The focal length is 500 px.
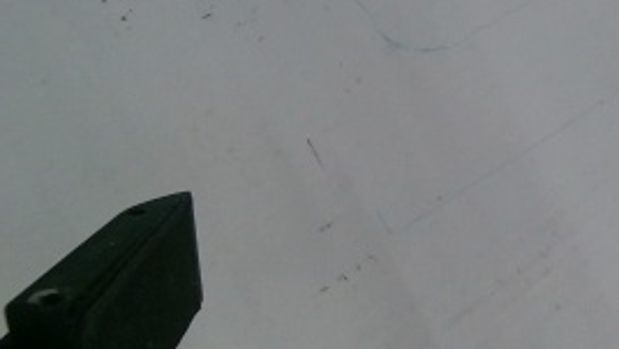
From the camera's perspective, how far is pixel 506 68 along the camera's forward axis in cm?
27.3

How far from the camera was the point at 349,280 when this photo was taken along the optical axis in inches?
10.10

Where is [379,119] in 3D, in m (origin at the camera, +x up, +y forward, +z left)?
(0.029, 0.267, -0.038)

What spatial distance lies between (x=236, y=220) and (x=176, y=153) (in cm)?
4.5

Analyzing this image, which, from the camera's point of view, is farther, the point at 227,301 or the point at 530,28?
the point at 530,28

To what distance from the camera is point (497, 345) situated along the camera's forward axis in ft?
0.835

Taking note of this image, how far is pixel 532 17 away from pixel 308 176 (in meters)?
0.158

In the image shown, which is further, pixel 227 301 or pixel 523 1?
pixel 523 1

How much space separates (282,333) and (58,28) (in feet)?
0.623

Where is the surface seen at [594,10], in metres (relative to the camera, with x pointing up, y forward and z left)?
(0.096, 0.279, -0.167)

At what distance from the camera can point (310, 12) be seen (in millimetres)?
273

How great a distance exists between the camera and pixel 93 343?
0.212 ft

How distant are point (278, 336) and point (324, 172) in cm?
8.6

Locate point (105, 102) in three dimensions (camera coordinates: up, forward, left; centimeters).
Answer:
(3.6, 26.4, 10.1)

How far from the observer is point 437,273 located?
25.8 cm

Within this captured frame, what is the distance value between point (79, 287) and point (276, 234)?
0.192 metres

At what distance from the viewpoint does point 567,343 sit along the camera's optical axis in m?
0.256

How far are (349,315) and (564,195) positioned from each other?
0.136 meters

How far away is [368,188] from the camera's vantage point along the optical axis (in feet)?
0.861

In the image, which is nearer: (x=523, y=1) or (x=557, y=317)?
(x=557, y=317)

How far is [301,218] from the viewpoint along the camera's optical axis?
0.260 metres
